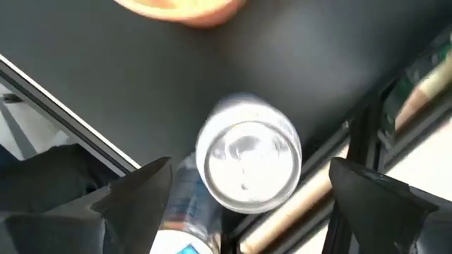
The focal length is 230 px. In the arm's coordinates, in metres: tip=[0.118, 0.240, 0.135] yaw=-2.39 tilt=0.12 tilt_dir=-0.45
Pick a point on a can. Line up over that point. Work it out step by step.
Can: pixel (248, 164)
Going straight down, the gripper lands at: (249, 153)
Offset right in the picture ≈ 0.000 m
Offset up in the picture ≈ -0.006 m
Picture right, in the arm's axes = (cos(yaw), sin(yaw)) = (cos(-2.39), sin(-2.39)) = (-0.731, -0.683)
Picture up, in the arm's axes = (-sin(yaw), cos(yaw)) = (0.683, -0.731)
Move = offset right × picture right + offset up × picture up = 0.000 × (-0.731, -0.683) + (-0.006) × (0.683, -0.731) = (-0.004, 0.004) m
Goal = tip + move = (0.118, 0.240) + (-0.004, 0.004) = (0.114, 0.244) m
Length of the move = √((-0.004)² + 0.004²) = 0.006 m
Lined up before moving (within 0.02 m)? 0.006 < 0.02, so yes
